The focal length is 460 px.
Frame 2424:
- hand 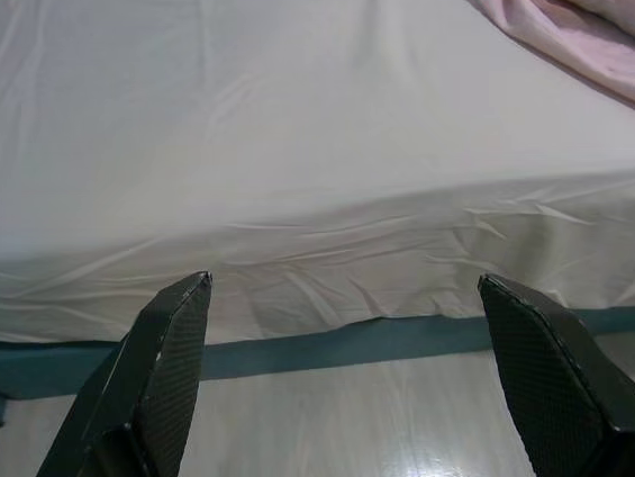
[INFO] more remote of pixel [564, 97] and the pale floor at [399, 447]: The pale floor at [399, 447].
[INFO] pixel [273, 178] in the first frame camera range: 0.497 metres.
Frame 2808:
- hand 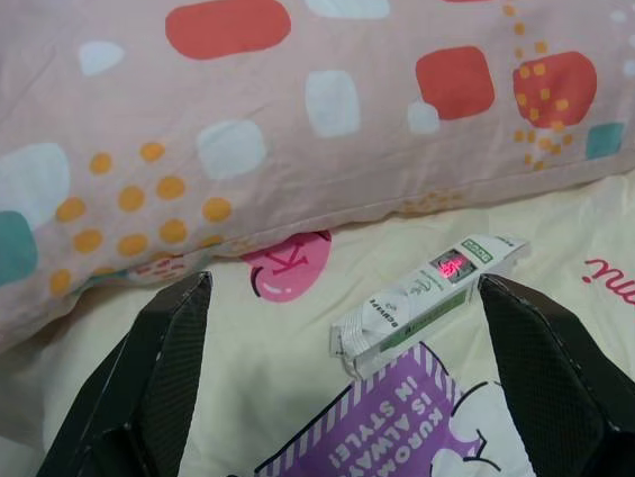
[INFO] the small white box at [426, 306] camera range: 0.309 metres.
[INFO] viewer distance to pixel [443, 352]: 0.327 metres.
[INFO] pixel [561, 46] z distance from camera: 0.356 metres.
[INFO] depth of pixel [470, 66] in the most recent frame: 0.327 metres.
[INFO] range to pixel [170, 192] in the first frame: 0.498 metres.
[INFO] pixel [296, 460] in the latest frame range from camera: 0.294 metres.
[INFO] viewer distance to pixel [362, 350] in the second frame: 0.292 metres.
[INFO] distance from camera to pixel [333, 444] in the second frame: 0.296 metres.
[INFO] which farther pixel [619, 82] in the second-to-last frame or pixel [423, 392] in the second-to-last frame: Pixel [423, 392] in the second-to-last frame.
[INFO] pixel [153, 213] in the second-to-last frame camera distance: 0.486 metres.
